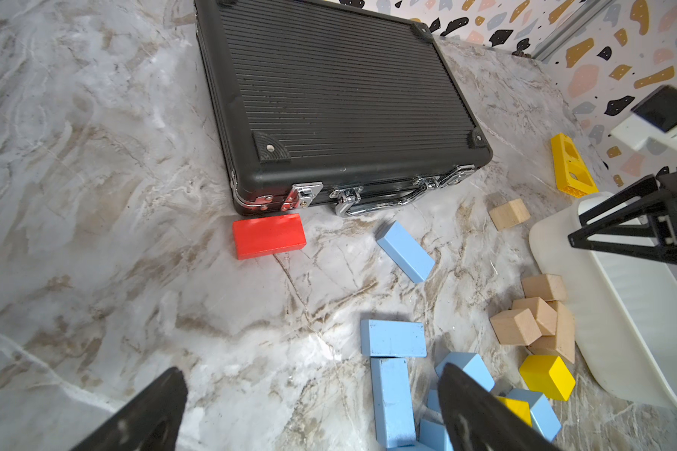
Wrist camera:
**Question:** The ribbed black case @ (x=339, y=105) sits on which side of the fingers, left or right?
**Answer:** right

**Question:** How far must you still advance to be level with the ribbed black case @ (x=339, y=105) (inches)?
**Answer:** 7.7

